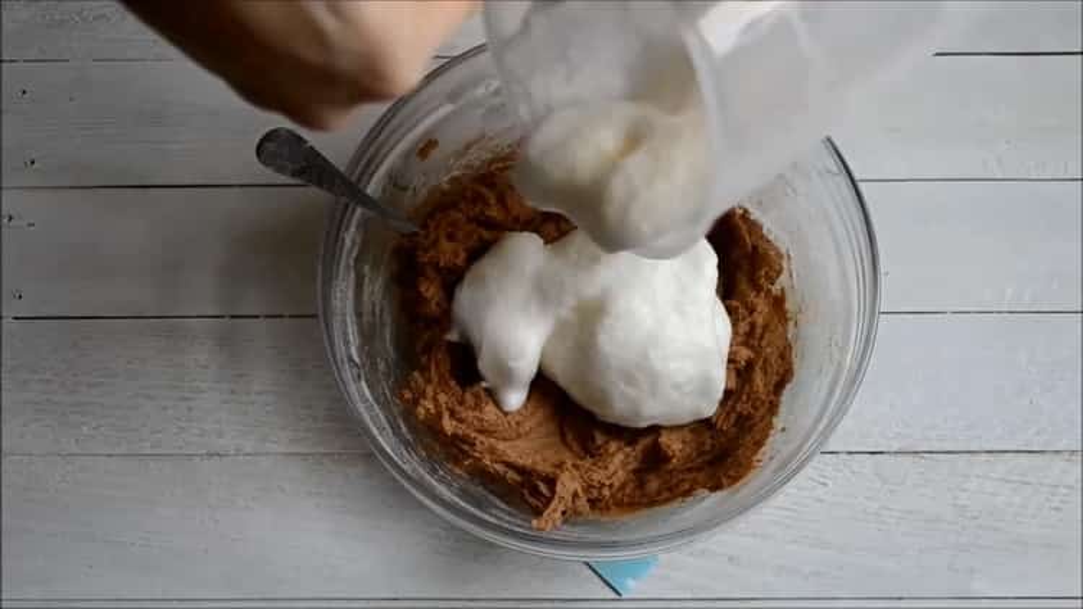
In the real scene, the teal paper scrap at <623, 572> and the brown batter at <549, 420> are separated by 8.5 cm, point to point.
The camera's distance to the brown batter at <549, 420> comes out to 77.5 cm.
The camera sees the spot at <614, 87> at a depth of 60.6 cm.
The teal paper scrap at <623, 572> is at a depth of 79.6 cm.
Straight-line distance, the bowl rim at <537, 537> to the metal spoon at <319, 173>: 19.1 cm.
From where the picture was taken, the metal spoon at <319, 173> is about 74.1 cm away.
